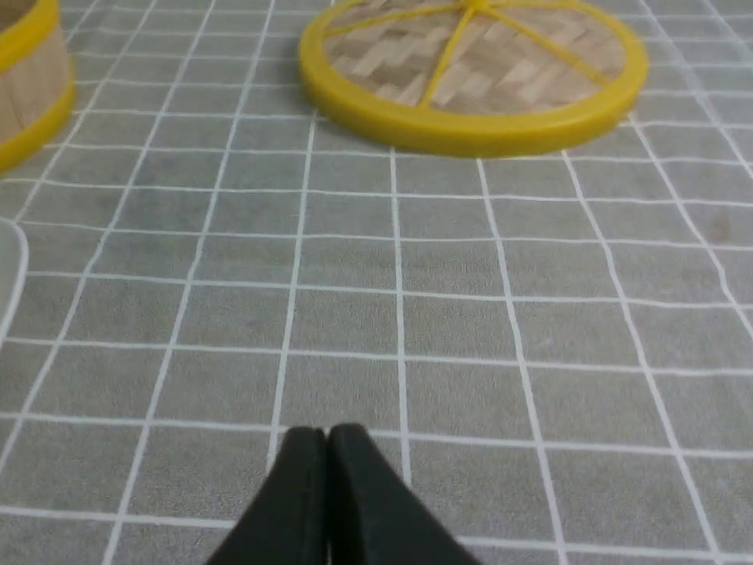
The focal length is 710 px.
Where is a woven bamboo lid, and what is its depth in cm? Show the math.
Location: (529, 60)
Edges: (304, 76), (644, 76)
Apparent size = 644 - 304 = 340 px
Real size: about 21.2 cm
Depth = focal length * real size / apparent size = 710 * 21.2 / 340 = 44.3 cm
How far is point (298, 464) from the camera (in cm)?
10.0
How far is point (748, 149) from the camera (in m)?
0.42
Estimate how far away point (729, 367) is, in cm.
29.0
